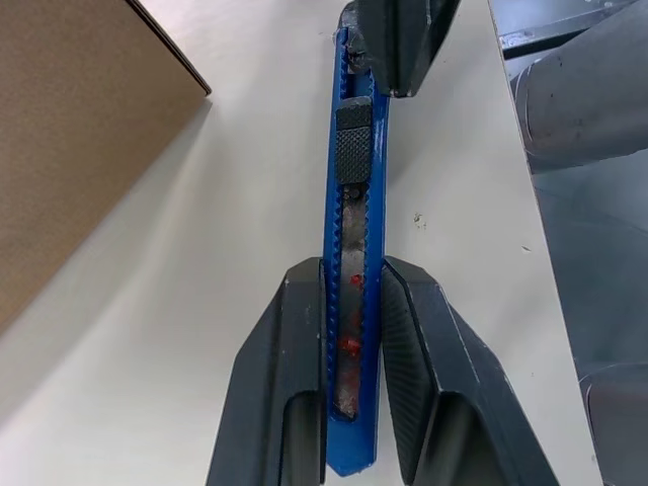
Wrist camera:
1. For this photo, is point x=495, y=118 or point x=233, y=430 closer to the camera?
point x=233, y=430
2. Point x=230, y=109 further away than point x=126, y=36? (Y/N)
Y
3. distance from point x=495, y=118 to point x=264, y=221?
about 7.6 cm
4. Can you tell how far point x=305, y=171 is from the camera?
about 12.8 cm
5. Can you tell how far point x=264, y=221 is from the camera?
about 12.7 cm
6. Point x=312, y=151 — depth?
about 12.9 cm
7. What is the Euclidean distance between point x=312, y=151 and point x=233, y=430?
about 9.2 cm
